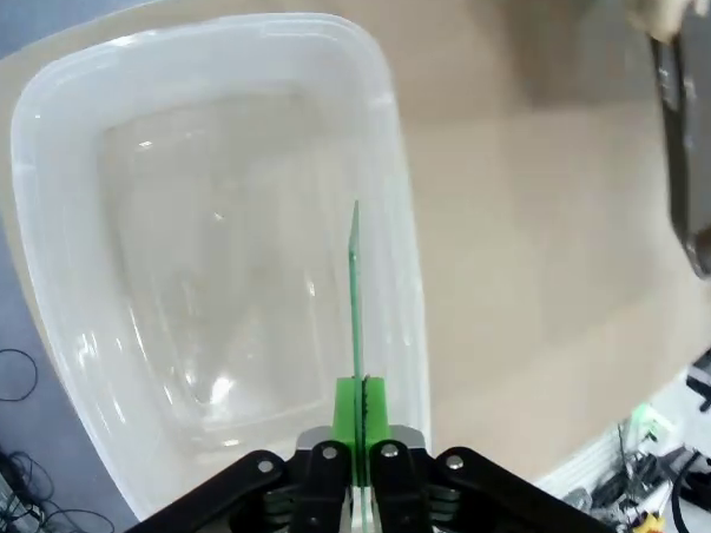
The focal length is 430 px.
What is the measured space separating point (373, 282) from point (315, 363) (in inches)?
3.26

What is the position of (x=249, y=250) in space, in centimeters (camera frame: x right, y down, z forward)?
(-7.9, -1.2, 30.9)

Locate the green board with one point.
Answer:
(354, 291)

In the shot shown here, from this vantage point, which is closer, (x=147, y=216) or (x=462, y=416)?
(x=147, y=216)

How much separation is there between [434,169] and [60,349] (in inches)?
12.12

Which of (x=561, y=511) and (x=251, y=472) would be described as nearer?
(x=561, y=511)

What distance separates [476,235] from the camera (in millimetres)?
370

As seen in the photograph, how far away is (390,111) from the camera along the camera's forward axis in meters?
0.222

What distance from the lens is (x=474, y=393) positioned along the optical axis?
0.411 metres

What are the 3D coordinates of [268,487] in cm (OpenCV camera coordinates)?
(-2.3, 5.7, 9.8)

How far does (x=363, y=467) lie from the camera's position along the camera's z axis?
0.112 meters

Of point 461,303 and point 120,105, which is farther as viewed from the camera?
point 461,303

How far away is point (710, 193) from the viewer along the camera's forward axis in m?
0.201

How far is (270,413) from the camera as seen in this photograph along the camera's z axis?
34.3 centimetres

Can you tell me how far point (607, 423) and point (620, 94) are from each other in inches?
17.88

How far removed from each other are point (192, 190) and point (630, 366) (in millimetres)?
585

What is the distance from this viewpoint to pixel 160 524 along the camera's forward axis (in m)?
0.080

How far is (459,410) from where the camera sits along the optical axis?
0.409m
